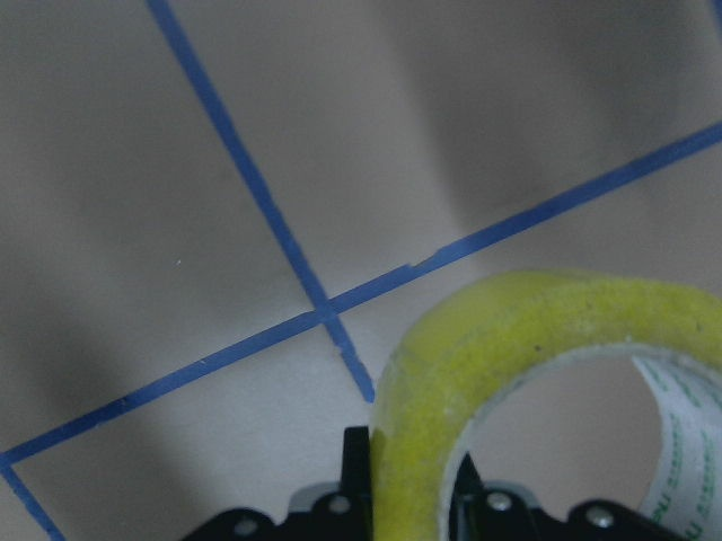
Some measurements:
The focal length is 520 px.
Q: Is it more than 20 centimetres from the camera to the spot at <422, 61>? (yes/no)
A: yes
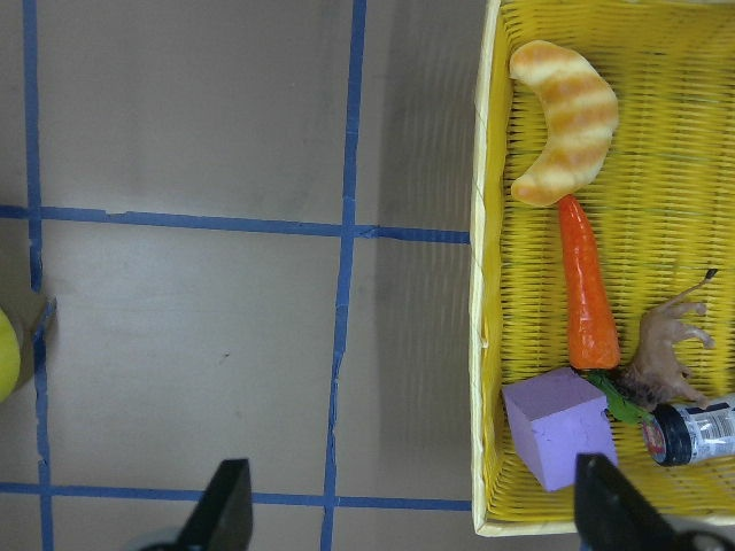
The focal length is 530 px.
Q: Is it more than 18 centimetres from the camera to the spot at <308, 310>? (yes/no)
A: yes
